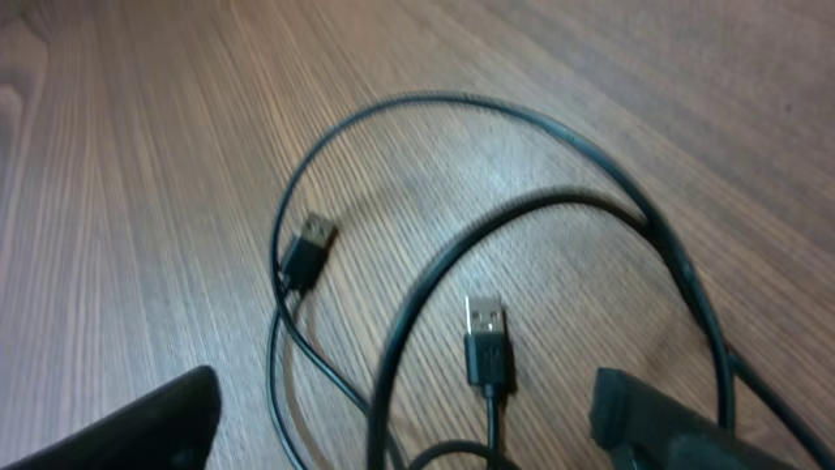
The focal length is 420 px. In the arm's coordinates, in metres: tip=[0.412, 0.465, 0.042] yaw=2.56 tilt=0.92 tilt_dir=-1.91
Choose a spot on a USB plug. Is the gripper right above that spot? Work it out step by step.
USB plug: at (485, 342)
Where the gripper would land: (461, 406)
Offset right in the image ≈ 0.010 m
Offset up in the image ≈ 0.019 m
Image right, in the arm's axes = (cos(yaw), sin(yaw)) = (cos(2.56), sin(2.56)) = (-0.836, 0.549)
Image up, in the arm's axes = (-sin(yaw), cos(yaw)) = (-0.549, -0.836)
Move = offset right × image right + offset up × image up = 0.010 × (-0.836, 0.549) + 0.019 × (-0.549, -0.836) = (-0.019, -0.010) m
Target = tip + move = (0.412, 0.465) + (-0.019, -0.010) = (0.393, 0.455) m
Length of the move = √((-0.019)² + (-0.010)²) = 0.021 m
Lined up (within 0.02 m)? 0.021 ≥ 0.02, so no
